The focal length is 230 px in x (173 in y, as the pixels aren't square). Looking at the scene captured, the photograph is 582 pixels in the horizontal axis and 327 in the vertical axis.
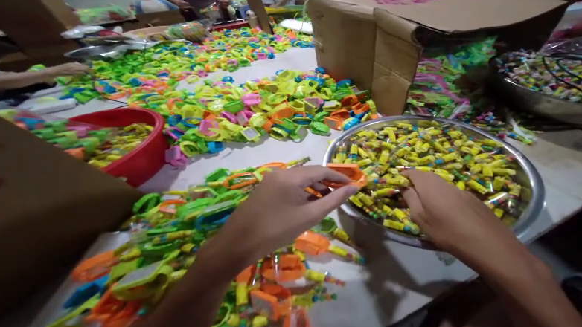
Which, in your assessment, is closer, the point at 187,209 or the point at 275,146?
the point at 187,209

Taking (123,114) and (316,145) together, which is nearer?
(316,145)

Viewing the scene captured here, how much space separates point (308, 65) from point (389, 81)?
63.7cm

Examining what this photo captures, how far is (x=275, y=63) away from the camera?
1082 millimetres

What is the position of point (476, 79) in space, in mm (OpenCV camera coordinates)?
(520, -306, 529)

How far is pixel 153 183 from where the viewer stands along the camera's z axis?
63.0 centimetres

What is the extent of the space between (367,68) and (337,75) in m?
0.157

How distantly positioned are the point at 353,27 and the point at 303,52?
75.1 cm

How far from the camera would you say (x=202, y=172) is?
61.4 cm

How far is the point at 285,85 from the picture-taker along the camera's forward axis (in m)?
0.667

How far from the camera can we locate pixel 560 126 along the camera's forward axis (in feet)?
1.444

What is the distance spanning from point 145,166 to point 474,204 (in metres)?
0.654

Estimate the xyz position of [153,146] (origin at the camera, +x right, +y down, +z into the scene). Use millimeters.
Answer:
(-304, -57, 595)

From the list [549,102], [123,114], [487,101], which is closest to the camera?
[549,102]

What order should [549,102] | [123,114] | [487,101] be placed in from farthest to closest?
1. [123,114]
2. [487,101]
3. [549,102]

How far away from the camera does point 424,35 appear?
19.33 inches

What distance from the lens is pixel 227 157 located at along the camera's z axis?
63.1cm

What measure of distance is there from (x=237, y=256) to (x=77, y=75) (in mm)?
1515

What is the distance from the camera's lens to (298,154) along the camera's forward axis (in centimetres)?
57.8

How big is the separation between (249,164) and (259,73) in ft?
2.226

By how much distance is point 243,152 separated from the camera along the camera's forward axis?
63.3cm

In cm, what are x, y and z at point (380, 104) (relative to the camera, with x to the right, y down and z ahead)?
(24.8, -21.4, 59.2)
